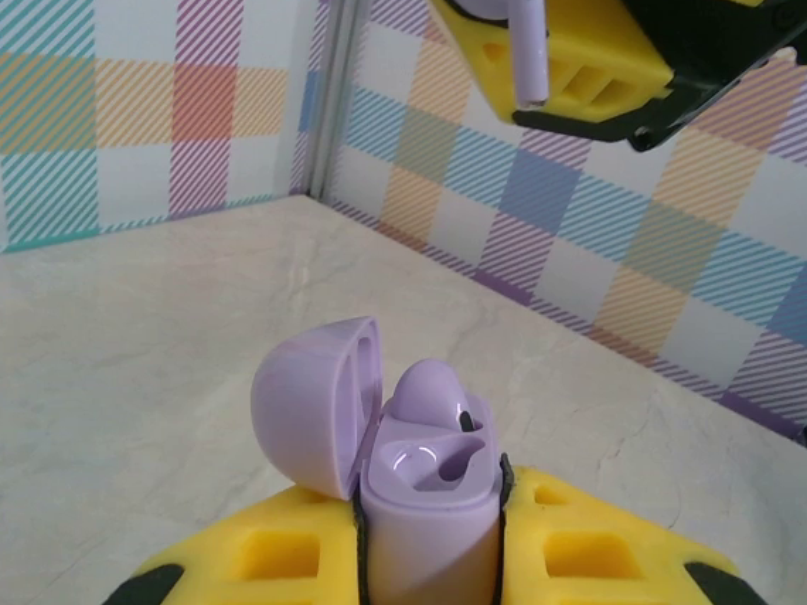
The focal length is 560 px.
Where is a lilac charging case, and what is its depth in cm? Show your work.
Location: (418, 452)
Edge pixels: (309, 330), (491, 601)
Apparent span = √((491 - 309)² + (601 - 330)²) = 326 px
Actual span ≈ 4.5 cm
Distance from the camera = focal length · actual span / apparent span = 560 · 4.5 / 326 = 7.7 cm
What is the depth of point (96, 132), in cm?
55.6
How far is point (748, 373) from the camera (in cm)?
65.1
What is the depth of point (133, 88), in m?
0.57
